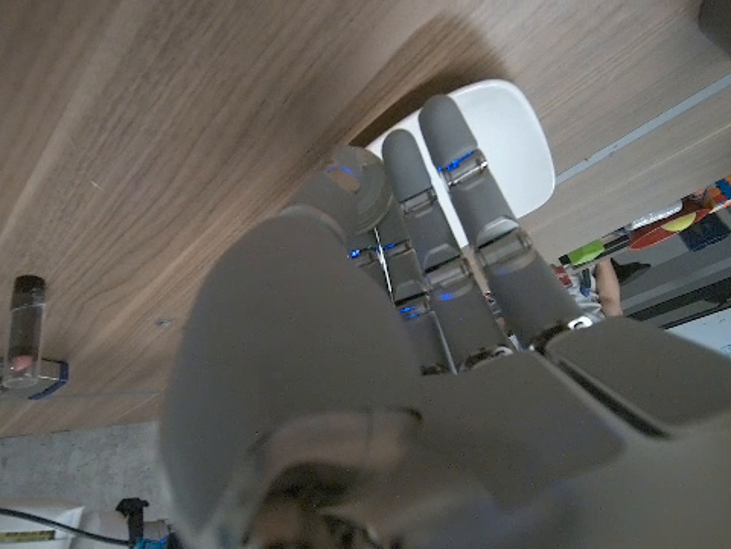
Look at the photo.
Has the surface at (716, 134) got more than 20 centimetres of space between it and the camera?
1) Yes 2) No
1
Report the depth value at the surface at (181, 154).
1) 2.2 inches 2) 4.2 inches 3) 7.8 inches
3
